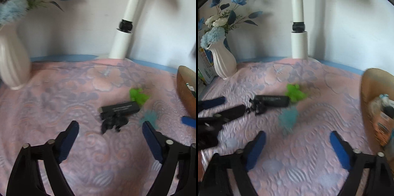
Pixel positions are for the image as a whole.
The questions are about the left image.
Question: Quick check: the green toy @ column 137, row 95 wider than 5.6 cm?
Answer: No

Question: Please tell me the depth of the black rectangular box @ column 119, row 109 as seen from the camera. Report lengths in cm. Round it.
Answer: Around 17 cm

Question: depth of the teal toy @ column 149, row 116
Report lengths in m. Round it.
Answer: Around 0.18 m

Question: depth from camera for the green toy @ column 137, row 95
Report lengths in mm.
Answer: Around 197 mm

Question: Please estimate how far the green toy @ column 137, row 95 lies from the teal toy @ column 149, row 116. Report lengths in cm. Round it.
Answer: Around 5 cm

